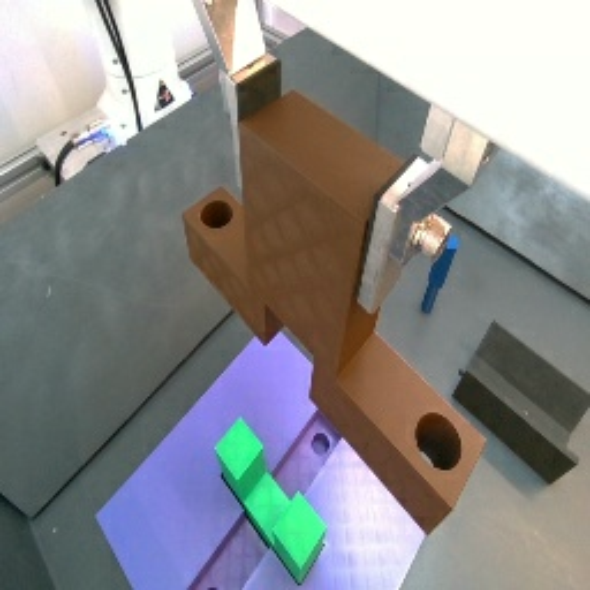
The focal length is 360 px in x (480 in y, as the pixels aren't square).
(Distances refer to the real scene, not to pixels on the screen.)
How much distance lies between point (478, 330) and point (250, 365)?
0.314 meters

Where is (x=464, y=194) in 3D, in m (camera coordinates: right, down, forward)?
(0.288, -0.126, 0.586)

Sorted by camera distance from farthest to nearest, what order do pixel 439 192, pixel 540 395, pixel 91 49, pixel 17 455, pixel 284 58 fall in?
pixel 91 49
pixel 284 58
pixel 540 395
pixel 17 455
pixel 439 192

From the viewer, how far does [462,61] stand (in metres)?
0.067

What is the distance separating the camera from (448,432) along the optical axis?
0.166 metres

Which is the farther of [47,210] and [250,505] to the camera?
[47,210]

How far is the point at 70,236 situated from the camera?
383 mm

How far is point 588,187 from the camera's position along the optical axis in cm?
6.2

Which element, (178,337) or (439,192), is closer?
(439,192)

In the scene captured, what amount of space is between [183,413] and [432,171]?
0.398 m

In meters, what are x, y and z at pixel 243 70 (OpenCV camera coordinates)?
(-0.017, -0.066, 0.139)

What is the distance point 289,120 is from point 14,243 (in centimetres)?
34.2

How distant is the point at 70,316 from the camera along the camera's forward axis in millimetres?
386

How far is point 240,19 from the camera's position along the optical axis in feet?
0.443

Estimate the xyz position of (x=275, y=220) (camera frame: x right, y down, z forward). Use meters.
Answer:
(-0.005, -0.024, 0.150)

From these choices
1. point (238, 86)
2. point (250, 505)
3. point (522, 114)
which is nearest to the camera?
point (522, 114)

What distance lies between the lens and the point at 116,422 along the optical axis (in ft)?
1.373

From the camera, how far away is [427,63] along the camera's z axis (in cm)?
7.2

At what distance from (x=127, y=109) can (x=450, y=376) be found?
56.1 cm

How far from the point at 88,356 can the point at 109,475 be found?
0.103 m

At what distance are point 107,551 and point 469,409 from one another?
41.8 centimetres

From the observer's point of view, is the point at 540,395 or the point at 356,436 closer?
the point at 356,436

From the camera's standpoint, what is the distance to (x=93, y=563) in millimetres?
359
